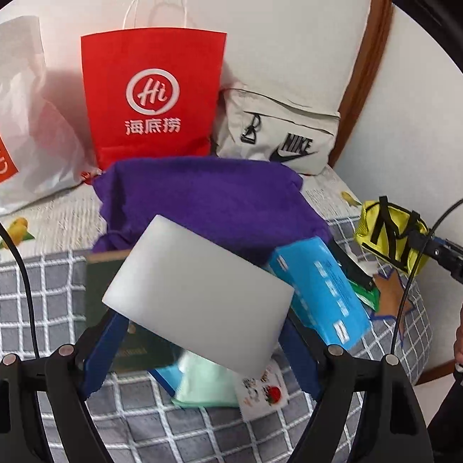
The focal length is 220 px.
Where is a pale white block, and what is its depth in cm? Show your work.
Pixel: (185, 288)
Edge pixels: (177, 345), (227, 251)
Apparent size = √((227 − 177)² + (345 − 251)²) = 106 px
Physical size ≈ 4.7 cm
Depth = focal length × physical size ÷ apparent size = 220 × 4.7 ÷ 106 = 9.8 cm
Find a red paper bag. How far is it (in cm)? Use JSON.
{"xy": [151, 82], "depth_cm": 26.6}
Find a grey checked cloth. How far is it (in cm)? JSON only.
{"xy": [139, 425], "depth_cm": 16.4}
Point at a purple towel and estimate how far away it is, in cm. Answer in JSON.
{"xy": [250, 208], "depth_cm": 36.5}
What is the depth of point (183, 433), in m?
0.17
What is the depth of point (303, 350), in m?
0.07
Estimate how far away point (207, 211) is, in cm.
34.6
